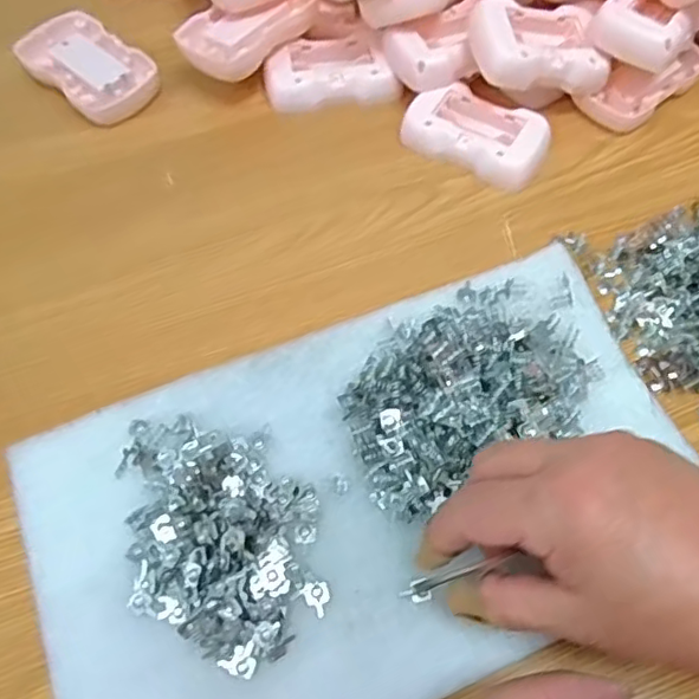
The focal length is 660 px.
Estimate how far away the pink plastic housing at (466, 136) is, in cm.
40.5
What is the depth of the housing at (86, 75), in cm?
42.3
